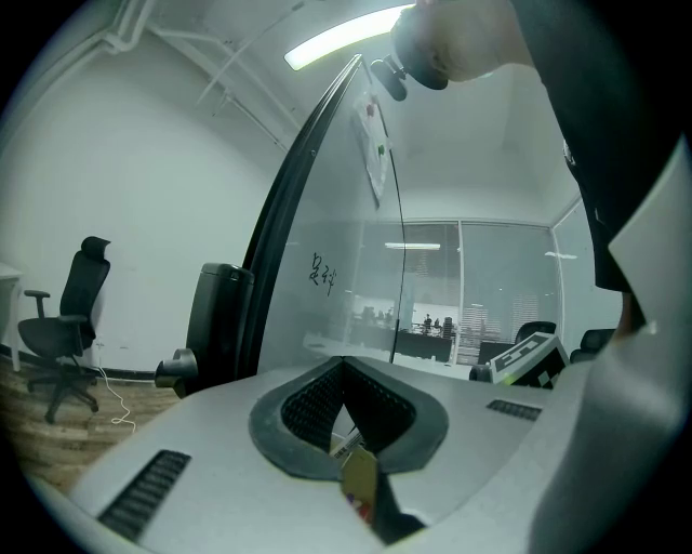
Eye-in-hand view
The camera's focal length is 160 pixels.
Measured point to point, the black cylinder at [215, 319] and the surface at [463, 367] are one hundred ninety-two centimetres apart.
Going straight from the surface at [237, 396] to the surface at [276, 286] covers seven centimetres.
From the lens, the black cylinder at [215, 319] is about six centimetres away.
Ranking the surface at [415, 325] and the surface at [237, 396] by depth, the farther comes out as the surface at [415, 325].
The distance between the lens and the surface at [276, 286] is ten centimetres.
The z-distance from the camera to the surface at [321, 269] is fifteen centimetres.
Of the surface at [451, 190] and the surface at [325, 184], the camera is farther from the surface at [451, 190].
